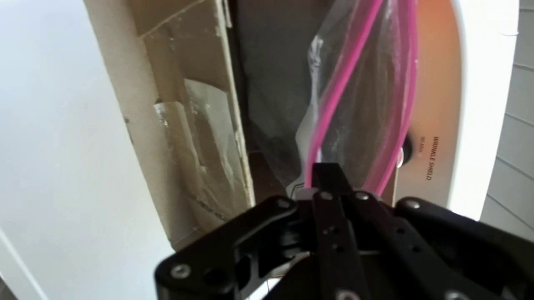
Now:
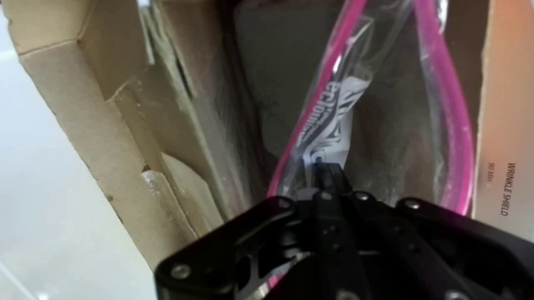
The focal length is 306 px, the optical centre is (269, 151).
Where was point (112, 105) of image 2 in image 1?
[141, 43]
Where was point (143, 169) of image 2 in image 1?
[156, 101]
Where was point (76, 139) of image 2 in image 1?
[109, 64]
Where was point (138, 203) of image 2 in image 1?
[147, 130]
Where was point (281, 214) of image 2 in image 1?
on the gripper
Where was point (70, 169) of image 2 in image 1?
[67, 112]
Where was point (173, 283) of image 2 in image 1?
on the gripper
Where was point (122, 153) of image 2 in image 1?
[142, 84]
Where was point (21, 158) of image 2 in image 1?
[21, 94]
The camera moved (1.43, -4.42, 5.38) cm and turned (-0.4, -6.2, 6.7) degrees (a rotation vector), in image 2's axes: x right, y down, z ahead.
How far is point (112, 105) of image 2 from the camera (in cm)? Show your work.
In image 1: (141, 43)
Lens distortion: small
Corrected for the turn = (141, 43) rotated by (0.4, 6.2, -6.7) degrees = (167, 58)
Disparity in x = 167 - 112 = 55 px
Pixels from centre = 167 - 269 = -102 px
Depth = (focal length · move right - pixels from centre · move ahead) / disparity = (306 · 1.43 - (-102) · 5.38) / 55 = (437.58 - (-548.76)) / 55 = 986.34 / 55 = 17.9 cm
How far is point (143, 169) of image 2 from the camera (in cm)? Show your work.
In image 1: (156, 101)
Lens distortion: small
Corrected for the turn = (156, 101) rotated by (0.4, 6.2, -6.7) degrees = (187, 112)
Disparity in y = 112 - 169 = -57 px
Pixels from centre = 112 - 151 = -39 px
Depth = (focal length · move down - pixels from centre · move ahead) / disparity = (306 · (-4.42) - (-39) · 5.38) / (-57) = (-1352.52 - (-209.82)) / (-57) = -1142.7 / (-57) = 20.0 cm
